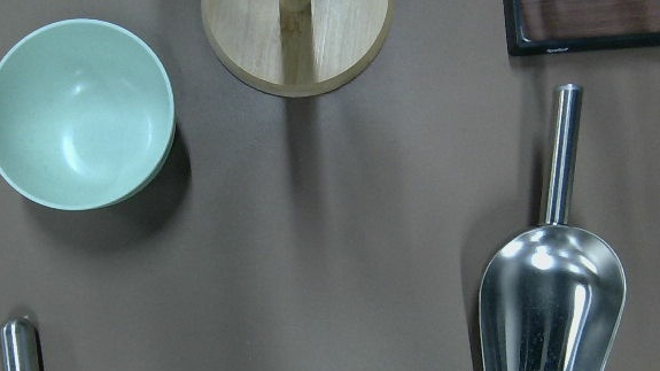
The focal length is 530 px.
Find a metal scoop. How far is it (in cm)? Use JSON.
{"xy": [553, 286], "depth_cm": 36.5}
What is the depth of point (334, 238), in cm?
40.5
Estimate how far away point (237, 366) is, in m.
0.402
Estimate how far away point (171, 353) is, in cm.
40.5
